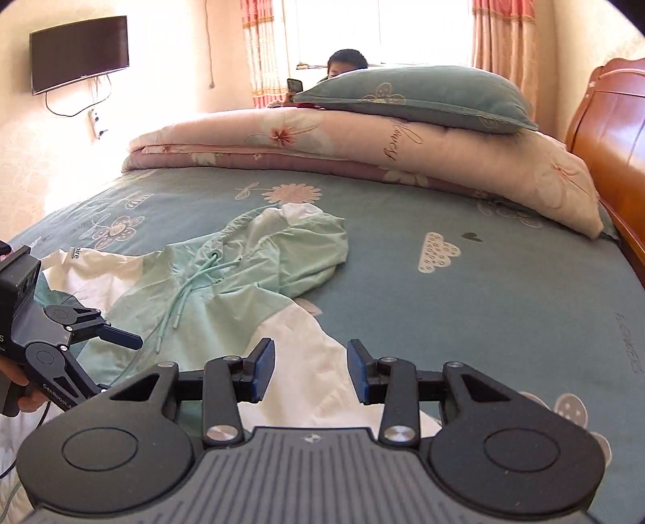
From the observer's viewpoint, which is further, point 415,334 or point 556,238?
point 556,238

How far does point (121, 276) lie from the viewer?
0.480 m

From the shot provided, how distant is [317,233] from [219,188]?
1.570 ft

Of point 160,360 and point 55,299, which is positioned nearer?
point 160,360

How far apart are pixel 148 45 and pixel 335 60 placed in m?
1.548

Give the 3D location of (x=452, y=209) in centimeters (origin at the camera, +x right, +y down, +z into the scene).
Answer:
(32.5, -15.7, 62.8)

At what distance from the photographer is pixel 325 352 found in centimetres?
31.8

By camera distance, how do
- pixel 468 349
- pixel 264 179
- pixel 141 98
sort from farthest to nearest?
pixel 141 98 → pixel 264 179 → pixel 468 349

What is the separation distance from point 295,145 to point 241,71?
7.153ft

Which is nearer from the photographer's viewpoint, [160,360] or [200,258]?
[160,360]

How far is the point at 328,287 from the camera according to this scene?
430mm

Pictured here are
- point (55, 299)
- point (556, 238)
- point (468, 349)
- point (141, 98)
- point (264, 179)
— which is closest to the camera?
point (468, 349)

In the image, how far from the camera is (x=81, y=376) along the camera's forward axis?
0.627 ft

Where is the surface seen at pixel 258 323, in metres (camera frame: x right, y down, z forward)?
(-0.064, 0.055, 0.355)

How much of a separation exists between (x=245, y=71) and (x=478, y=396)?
117.33 inches

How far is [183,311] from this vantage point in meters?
0.382

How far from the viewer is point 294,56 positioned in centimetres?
209.0

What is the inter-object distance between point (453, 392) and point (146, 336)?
1.310ft

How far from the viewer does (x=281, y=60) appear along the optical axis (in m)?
2.048

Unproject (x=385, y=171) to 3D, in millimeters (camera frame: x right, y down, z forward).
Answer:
(200, -288, 766)

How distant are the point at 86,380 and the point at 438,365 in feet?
1.172

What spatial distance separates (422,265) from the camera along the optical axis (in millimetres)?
460

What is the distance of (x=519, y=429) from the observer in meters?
0.050
